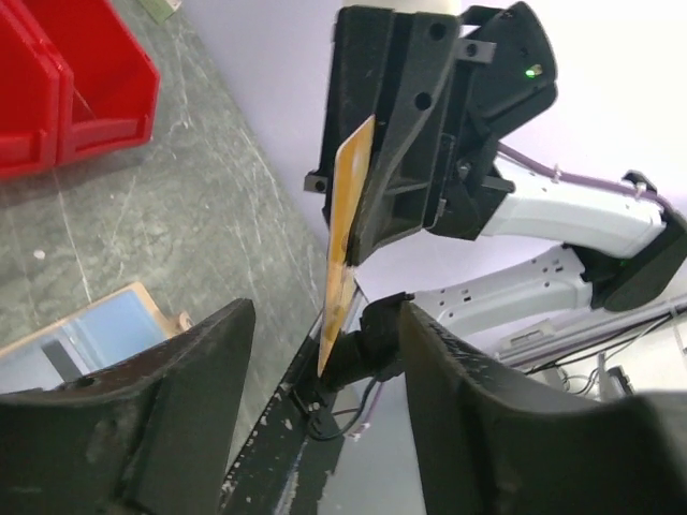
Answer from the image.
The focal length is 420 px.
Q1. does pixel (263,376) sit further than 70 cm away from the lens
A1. No.

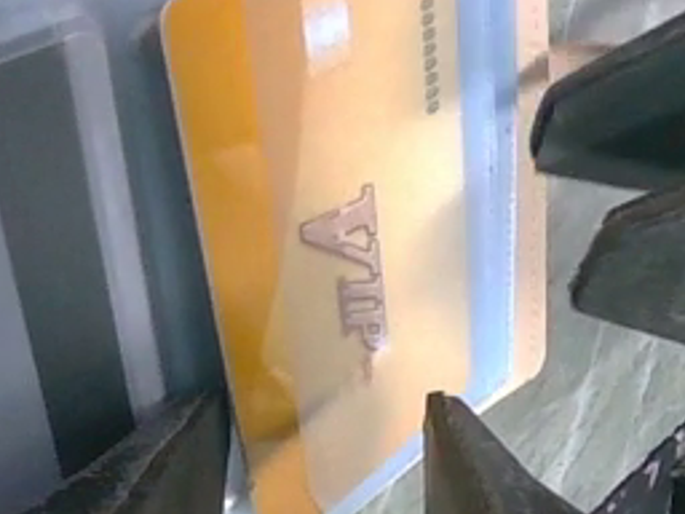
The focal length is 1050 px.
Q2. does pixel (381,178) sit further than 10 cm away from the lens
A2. Yes.

